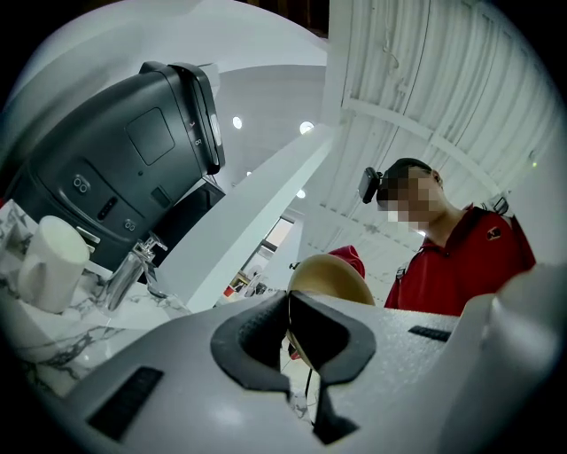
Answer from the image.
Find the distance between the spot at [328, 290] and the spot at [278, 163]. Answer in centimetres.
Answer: 82.4
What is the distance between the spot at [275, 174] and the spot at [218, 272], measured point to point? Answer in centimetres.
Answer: 59.1
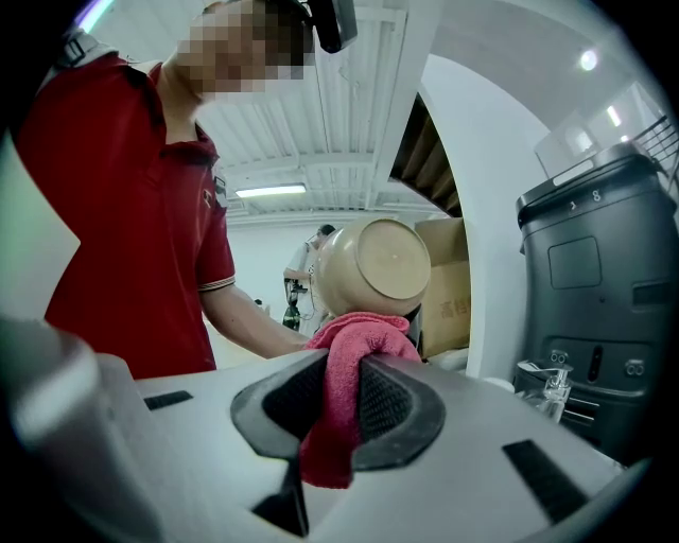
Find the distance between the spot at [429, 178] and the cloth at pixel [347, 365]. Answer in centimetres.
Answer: 260.8
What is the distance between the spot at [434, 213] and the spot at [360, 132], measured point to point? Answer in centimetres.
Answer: 227.6
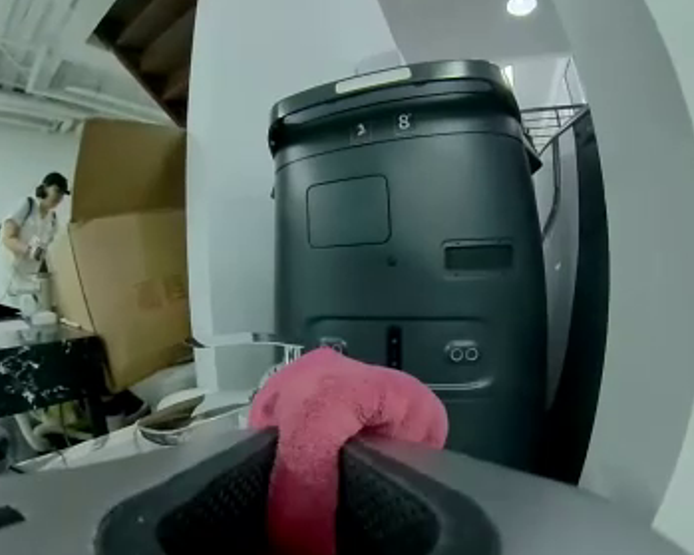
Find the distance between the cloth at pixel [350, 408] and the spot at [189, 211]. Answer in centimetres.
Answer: 76.4
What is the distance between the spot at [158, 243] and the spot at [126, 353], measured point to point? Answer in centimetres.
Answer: 32.9
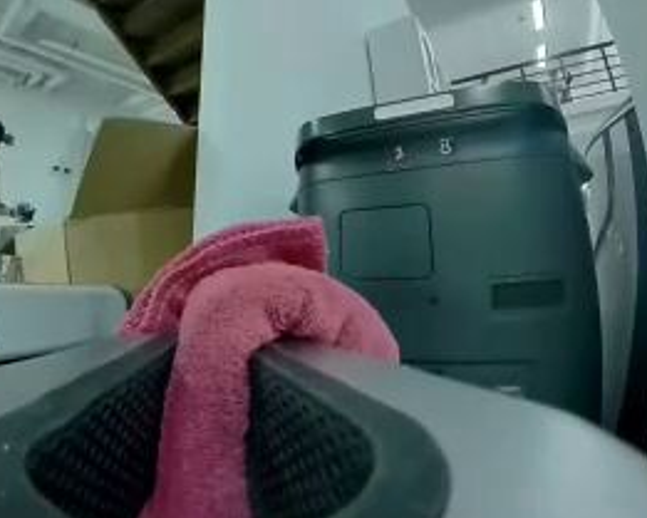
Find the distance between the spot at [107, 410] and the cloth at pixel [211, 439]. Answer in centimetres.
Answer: 4.1
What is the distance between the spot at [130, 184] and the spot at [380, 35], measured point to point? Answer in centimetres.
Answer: 151.7
